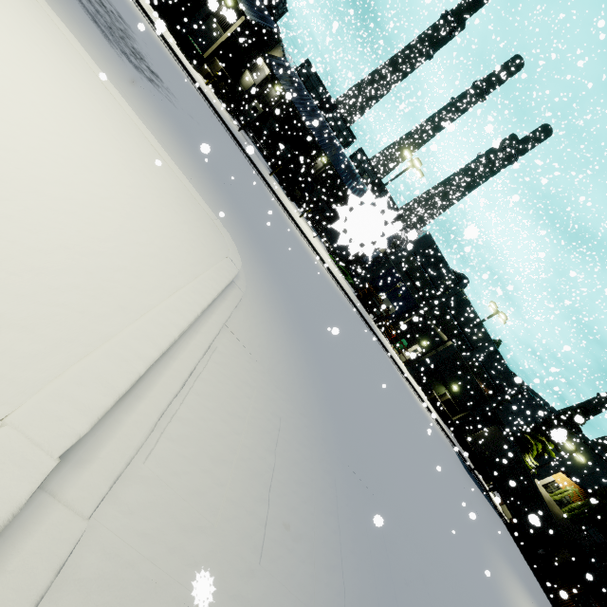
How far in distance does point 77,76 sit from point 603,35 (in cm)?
1015

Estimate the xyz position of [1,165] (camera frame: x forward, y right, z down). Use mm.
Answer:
(2424, -2412, -1102)

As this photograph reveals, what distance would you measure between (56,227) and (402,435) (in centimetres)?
1167

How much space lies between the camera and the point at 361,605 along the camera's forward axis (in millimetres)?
3520

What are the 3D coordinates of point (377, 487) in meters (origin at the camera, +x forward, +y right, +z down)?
(6.08, 1.49, 3.69)

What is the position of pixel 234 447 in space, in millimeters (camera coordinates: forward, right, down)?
(3230, -732, 1529)

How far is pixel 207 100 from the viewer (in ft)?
61.9

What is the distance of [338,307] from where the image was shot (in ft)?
52.8

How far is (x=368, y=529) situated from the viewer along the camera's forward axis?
4.71 m

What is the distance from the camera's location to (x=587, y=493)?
1208 inches

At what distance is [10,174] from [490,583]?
1467 cm

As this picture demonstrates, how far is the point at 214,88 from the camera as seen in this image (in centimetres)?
2642

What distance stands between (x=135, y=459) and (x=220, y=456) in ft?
3.02

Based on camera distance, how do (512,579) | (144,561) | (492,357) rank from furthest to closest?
(492,357), (512,579), (144,561)

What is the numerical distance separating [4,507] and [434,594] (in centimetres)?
703

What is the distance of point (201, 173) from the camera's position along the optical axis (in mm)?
8461

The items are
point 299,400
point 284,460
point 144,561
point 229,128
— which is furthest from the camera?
point 229,128

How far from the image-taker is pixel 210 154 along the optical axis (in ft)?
35.9

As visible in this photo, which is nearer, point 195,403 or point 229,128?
point 195,403

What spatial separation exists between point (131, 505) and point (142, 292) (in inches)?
70.7

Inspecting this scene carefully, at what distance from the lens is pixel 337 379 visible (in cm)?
806

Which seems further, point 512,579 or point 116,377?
point 512,579

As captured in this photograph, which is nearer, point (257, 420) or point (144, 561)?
point (144, 561)
